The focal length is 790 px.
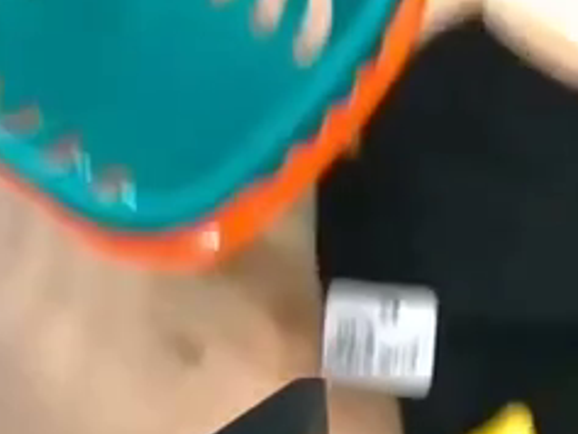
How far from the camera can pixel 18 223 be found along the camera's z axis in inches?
14.98

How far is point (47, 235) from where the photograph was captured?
376 millimetres

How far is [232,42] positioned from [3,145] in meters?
0.133

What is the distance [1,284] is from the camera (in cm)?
37.1

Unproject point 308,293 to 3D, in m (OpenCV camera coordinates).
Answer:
(0.010, 0.033, 0.349)

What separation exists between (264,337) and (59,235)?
0.103 m

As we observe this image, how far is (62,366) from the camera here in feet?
1.160

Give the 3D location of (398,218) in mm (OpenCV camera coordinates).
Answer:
(46, 1, 325)

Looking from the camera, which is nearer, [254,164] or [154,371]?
[254,164]

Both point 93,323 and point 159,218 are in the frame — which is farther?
point 93,323

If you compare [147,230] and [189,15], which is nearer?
[147,230]

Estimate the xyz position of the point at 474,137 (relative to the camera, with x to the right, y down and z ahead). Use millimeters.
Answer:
(79, -34, 333)

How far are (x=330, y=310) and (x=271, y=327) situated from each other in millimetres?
29

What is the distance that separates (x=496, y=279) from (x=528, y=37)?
0.134 m

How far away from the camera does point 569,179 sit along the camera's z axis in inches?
12.66

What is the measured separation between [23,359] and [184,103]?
133 millimetres

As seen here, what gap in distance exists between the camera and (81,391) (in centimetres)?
34.8

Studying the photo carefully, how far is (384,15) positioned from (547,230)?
10.6 centimetres

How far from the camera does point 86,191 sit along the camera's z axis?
30.0 centimetres

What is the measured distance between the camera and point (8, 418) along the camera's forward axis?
349 millimetres

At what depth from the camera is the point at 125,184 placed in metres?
0.378
